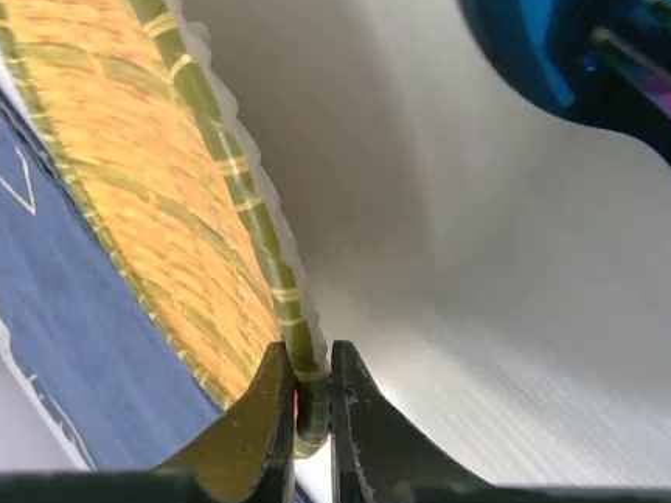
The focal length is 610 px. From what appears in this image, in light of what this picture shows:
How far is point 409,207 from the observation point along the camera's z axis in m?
0.134

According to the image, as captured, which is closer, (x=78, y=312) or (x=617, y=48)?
(x=617, y=48)

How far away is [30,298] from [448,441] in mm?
441

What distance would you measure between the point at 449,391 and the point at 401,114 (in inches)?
2.77

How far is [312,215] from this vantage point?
16.2 centimetres

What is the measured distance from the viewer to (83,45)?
17.0 cm

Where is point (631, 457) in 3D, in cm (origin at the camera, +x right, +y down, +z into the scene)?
(5.9, 4.1, 11.9)

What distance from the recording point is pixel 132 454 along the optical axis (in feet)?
1.550

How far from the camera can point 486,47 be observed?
104 mm

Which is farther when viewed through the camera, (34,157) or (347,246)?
(34,157)

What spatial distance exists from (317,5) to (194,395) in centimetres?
21.4

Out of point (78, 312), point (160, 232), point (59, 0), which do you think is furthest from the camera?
point (78, 312)

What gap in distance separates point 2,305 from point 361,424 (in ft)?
1.981

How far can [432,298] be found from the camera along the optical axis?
141 mm

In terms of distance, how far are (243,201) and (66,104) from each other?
112 mm

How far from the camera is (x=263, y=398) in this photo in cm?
10.4

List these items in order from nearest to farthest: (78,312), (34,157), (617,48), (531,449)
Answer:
1. (617,48)
2. (531,449)
3. (34,157)
4. (78,312)

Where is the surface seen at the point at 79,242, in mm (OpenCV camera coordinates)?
(-134, -4, 319)

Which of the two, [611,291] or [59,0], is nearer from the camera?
[611,291]

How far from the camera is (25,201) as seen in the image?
1.201 ft

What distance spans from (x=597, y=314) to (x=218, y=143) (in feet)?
0.253

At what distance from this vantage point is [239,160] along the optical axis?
11.5 cm

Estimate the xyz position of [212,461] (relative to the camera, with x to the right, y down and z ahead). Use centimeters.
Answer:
(-1.6, 2.7, 7.8)
